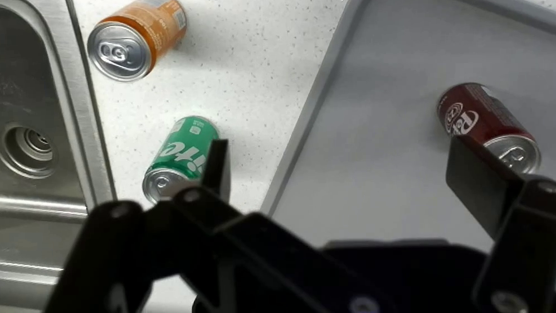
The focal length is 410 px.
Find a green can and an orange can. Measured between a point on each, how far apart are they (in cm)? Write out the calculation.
Green can: pixel (181, 158), depth ≈ 39.9 cm
Orange can: pixel (136, 34), depth ≈ 32.8 cm
Gap across the image ≈ 11.1 cm
Depth gap = 39.9 − 32.8 = 7.1 cm
Distance = √(gap across the image² + depth gap²) = √(11.1² + 7.1²) = 13.2 cm
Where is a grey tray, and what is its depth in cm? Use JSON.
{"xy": [433, 32], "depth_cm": 39.6}
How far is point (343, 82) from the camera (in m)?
0.430
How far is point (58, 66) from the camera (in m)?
0.466
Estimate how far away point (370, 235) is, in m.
0.527
